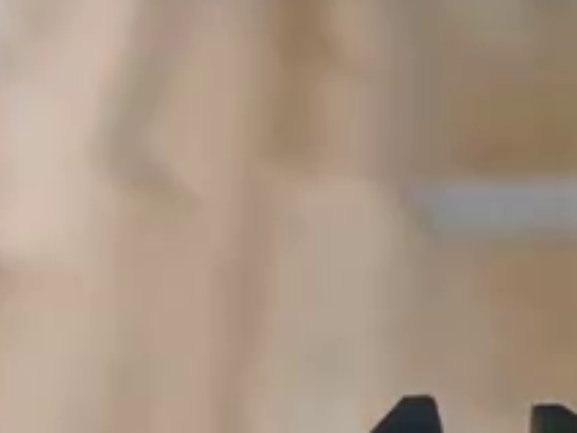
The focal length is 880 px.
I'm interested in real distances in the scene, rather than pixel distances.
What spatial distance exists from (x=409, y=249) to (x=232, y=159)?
10.3 cm

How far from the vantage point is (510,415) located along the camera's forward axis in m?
0.311

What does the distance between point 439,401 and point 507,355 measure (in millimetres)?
33

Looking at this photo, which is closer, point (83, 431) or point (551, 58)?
point (83, 431)

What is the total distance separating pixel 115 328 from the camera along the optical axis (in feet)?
1.212

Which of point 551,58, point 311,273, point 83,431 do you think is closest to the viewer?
point 83,431

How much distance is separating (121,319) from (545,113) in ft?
0.718

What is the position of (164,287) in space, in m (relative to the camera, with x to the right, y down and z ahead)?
(-0.051, 0.030, 0.381)

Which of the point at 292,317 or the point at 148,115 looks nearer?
the point at 292,317

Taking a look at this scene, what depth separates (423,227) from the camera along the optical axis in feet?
1.251

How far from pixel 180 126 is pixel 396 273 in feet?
0.478

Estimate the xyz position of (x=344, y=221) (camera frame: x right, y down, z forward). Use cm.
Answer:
(2.6, 0.3, 39.0)

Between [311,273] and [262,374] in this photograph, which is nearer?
[262,374]

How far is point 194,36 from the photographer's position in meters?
0.501

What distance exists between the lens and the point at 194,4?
1.718 ft

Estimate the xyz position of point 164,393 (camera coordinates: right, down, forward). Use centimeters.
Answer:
(-4.6, 6.8, 34.3)

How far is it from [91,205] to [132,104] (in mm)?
71

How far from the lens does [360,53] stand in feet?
1.547

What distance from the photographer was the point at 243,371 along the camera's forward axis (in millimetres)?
344

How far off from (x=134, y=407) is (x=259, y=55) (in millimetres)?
215

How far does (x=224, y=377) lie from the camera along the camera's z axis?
13.53 inches

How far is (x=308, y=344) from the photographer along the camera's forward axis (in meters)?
0.348

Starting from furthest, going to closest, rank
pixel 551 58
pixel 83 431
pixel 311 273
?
pixel 551 58 → pixel 311 273 → pixel 83 431
